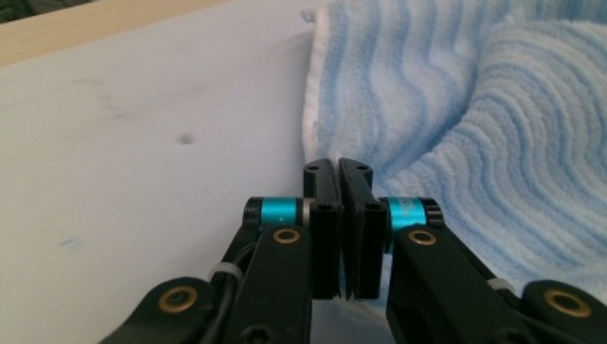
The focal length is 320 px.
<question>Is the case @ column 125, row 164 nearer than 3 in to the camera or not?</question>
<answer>not in this picture</answer>
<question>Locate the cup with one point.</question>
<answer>cup not found</answer>
